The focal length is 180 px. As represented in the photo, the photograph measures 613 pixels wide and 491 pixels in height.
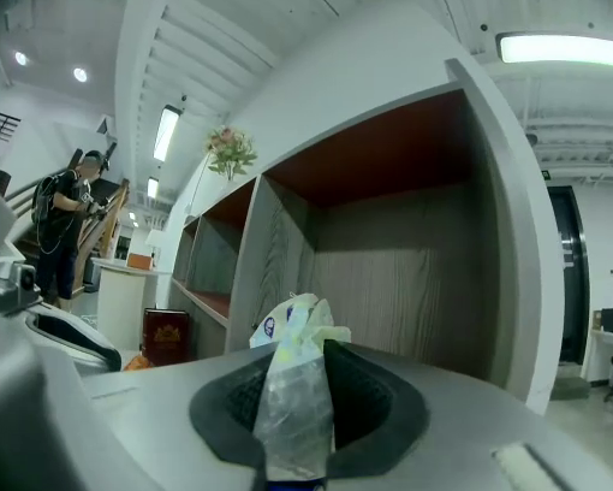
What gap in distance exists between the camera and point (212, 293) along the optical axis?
0.455m

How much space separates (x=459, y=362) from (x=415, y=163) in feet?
0.735

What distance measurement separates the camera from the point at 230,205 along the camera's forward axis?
15.09 inches

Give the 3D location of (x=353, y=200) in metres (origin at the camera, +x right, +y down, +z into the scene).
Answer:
(0.076, -0.074, 0.285)

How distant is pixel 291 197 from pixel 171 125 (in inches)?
90.71

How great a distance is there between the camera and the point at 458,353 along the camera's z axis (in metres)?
0.136

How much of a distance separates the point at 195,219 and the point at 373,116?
56.2cm

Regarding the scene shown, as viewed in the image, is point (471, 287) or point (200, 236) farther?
point (200, 236)

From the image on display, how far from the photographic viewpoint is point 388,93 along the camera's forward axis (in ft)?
0.969

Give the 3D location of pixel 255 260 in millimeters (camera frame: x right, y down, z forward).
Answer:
(-68, 20, 239)

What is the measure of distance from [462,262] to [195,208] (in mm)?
1610

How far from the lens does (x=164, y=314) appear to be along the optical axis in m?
0.524

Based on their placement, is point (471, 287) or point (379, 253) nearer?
point (471, 287)

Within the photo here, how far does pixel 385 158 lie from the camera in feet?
0.600

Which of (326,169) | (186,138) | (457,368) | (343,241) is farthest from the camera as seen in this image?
(186,138)

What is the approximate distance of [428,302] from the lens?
176 mm

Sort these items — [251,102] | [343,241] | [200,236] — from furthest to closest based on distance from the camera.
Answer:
[251,102]
[200,236]
[343,241]

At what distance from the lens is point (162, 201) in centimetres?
363.2

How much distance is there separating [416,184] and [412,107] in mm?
116

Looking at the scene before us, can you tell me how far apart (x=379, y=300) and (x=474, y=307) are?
11.2 centimetres

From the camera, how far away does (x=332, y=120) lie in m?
0.389

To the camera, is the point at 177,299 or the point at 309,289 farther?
the point at 177,299

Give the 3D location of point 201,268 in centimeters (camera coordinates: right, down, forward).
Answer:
(-28.5, 6.1, 45.5)
